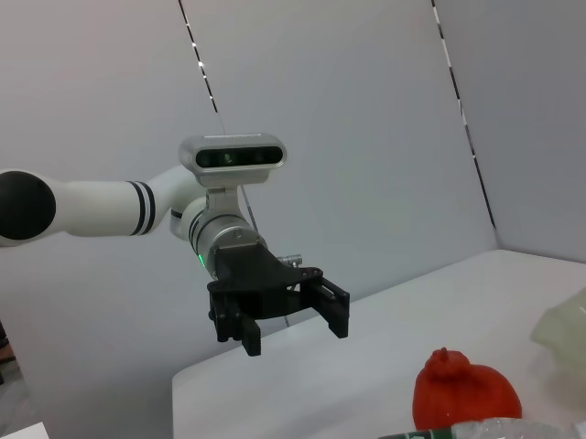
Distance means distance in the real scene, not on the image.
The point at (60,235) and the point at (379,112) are 55 cm apart.
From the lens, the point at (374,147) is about 94 cm away.
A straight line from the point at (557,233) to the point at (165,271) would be 60 cm long.
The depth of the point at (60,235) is 85 cm.
